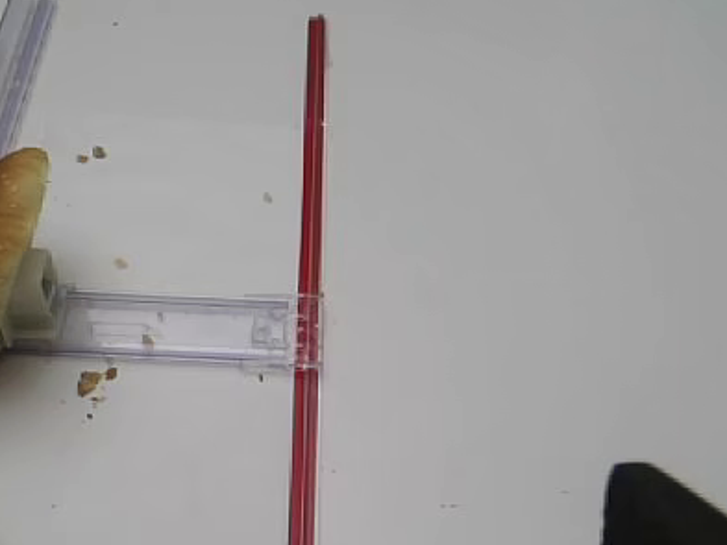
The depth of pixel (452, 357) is sixteen inches.
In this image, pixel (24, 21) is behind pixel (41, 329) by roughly six inches.
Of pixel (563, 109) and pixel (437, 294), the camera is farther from pixel (563, 109).
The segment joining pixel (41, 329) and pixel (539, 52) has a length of thirteen inches.
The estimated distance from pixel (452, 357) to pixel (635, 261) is four inches.
